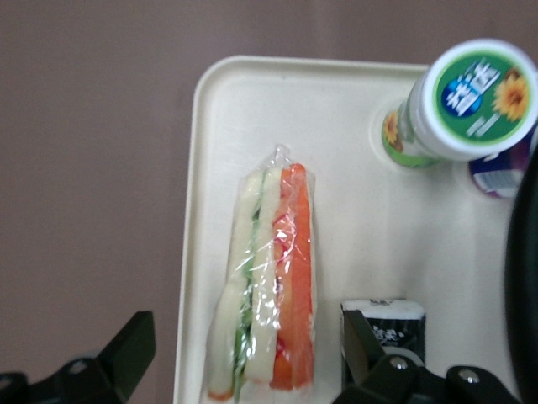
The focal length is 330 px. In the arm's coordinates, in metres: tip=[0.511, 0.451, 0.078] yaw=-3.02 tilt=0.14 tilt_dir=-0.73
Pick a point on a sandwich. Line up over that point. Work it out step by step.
Sandwich: pixel (266, 282)
Spot straight below the gripper: (252, 313)
Gap right in the image ≈ 0.005 m
Gap up in the image ≈ 0.011 m
Image right, in the arm's axes = (cos(yaw), sin(yaw)) = (cos(-3.02), sin(-3.02)) = (-0.993, -0.121)
Image up, in the arm's axes = (-sin(yaw), cos(yaw)) = (0.121, -0.993)
Move = gap right * image right + gap up * image up = 0.005 * (-0.993, -0.121) + 0.011 * (0.121, -0.993) = (-0.004, -0.012) m
Goal = tip + move = (0.511, 0.451) + (-0.004, -0.012) = (0.507, 0.439) m
Length of the move = sqrt((-0.004)^2 + (-0.012)^2) = 0.013 m
Lined up before the move (within 0.02 m)? 0.013 < 0.02, so yes
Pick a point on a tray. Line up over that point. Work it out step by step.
Tray: pixel (210, 169)
Spot straight below the gripper: (252, 313)
Gap right in the image ≈ -0.044 m
Gap up in the image ≈ 0.077 m
Image right, in the arm's axes = (cos(yaw), sin(yaw)) = (cos(-3.02), sin(-3.02)) = (-0.993, -0.121)
Image up, in the arm's axes = (-sin(yaw), cos(yaw)) = (0.121, -0.993)
Move = gap right * image right + gap up * image up = -0.044 * (-0.993, -0.121) + 0.077 * (0.121, -0.993) = (0.053, -0.071) m
Goal = tip + move = (0.511, 0.451) + (0.053, -0.071) = (0.564, 0.380) m
Length of the move = sqrt(0.053^2 + (-0.071)^2) = 0.089 m
Lined up before the move (within 0.02 m)? 0.089 >= 0.02, so no
